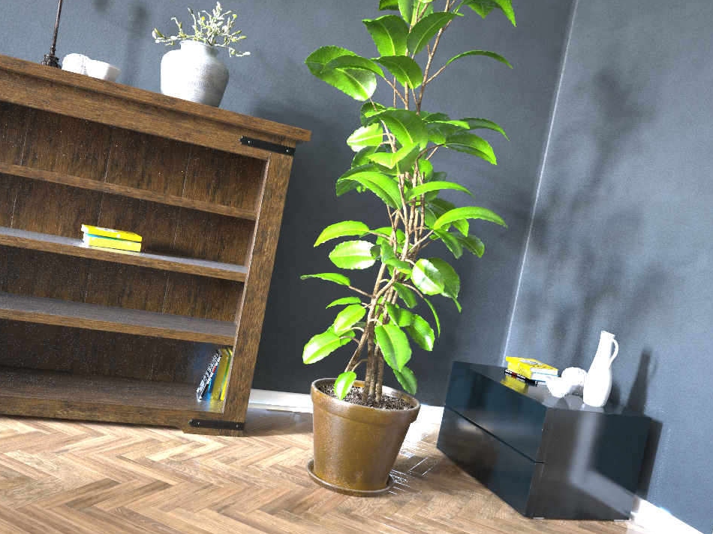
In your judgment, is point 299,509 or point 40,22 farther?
point 40,22

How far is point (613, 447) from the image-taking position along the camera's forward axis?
230 cm

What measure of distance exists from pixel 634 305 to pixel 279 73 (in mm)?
1735

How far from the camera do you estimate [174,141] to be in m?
2.67

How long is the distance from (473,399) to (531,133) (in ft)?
4.67

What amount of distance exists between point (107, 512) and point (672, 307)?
201 cm

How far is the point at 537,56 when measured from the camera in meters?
3.25

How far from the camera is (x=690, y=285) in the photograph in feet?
7.82

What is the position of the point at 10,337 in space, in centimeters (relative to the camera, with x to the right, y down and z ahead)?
(-132, 27, 254)

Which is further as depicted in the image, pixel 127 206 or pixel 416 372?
pixel 416 372

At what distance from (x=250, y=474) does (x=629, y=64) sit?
228cm

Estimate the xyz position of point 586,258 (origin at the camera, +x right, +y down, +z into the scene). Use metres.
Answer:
(1.01, -0.04, 2.92)

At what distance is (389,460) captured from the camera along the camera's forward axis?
7.13 feet

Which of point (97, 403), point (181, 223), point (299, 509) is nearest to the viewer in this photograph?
point (299, 509)

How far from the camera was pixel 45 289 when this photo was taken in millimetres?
2568

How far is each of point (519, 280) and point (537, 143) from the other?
0.69m

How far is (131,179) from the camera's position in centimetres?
263

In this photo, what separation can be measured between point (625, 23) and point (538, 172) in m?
0.77

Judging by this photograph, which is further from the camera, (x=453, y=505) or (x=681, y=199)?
(x=681, y=199)

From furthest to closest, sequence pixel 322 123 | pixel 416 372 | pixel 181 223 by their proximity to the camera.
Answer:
pixel 416 372 > pixel 322 123 > pixel 181 223

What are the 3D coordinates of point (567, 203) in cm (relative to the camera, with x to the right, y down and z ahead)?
(98, -30, 310)

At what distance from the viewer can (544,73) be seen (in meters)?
3.27

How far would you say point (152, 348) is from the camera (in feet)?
8.95
